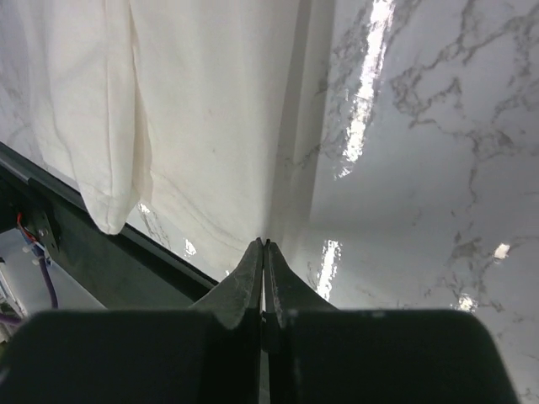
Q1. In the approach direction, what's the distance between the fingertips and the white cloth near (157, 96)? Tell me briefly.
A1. 68 millimetres ahead.

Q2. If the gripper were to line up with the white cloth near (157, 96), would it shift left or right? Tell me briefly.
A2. It's left for the white cloth near (157, 96).

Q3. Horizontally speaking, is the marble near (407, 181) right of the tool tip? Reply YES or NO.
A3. YES

